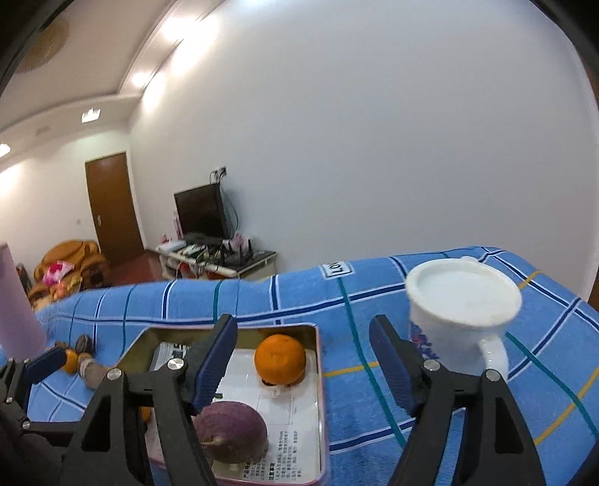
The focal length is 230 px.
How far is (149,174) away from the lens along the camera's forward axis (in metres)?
2.66

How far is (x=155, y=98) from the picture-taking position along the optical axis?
205.0 cm

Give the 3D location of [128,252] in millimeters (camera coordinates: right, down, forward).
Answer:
(-3241, -94, 3451)

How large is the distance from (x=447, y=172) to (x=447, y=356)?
0.98m

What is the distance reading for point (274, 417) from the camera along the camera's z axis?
6.25 inches

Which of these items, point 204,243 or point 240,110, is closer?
point 240,110

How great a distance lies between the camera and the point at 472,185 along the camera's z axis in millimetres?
764

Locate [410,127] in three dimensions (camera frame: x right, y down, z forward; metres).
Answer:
(0.498, -0.591, 0.836)

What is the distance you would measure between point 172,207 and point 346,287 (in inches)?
110.29

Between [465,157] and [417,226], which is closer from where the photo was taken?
[465,157]

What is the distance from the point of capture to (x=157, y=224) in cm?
293.0

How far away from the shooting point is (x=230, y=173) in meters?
1.62

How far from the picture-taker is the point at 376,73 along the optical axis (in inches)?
31.63

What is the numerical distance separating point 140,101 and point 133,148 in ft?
3.02

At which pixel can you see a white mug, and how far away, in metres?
(458, 314), 0.118 metres

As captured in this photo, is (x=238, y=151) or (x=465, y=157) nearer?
(x=465, y=157)

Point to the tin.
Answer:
(320,378)

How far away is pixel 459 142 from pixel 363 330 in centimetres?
97.9

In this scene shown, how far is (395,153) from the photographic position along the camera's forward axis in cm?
93.1

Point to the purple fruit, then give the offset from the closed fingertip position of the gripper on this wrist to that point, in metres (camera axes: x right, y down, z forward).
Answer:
(232, 431), offset (-0.043, 0.071, -0.022)
